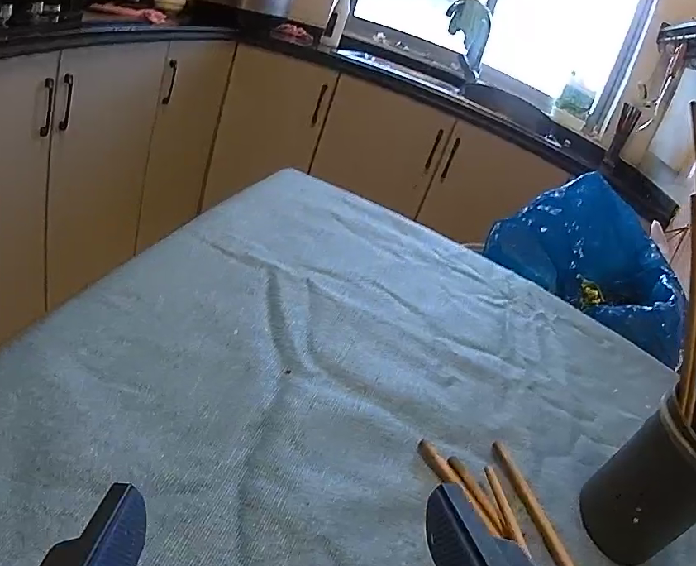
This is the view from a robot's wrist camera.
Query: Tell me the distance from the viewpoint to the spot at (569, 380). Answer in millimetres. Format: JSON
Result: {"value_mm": 423}
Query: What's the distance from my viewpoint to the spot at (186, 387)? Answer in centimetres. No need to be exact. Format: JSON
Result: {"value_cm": 26}
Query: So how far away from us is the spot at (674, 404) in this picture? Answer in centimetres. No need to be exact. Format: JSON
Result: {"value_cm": 25}
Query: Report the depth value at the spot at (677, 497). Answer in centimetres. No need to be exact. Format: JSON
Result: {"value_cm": 23}
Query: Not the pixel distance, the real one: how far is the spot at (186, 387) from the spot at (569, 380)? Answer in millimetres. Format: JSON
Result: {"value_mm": 333}
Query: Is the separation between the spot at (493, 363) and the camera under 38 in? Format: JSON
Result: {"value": true}
